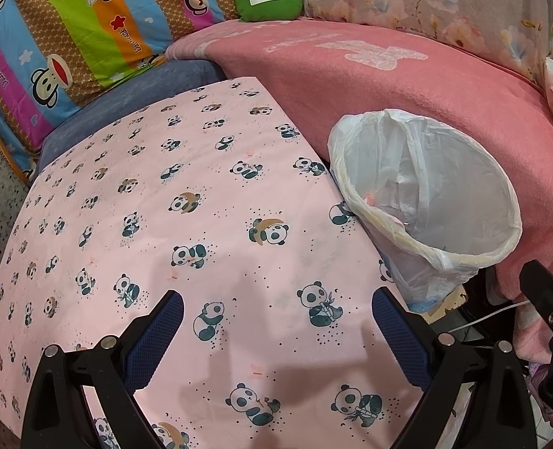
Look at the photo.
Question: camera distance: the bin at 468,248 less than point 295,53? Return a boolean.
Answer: true

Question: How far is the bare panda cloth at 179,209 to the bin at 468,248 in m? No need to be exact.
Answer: 0.39 m

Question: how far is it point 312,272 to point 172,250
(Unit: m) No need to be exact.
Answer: 0.13 m

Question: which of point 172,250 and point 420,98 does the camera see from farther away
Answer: point 420,98

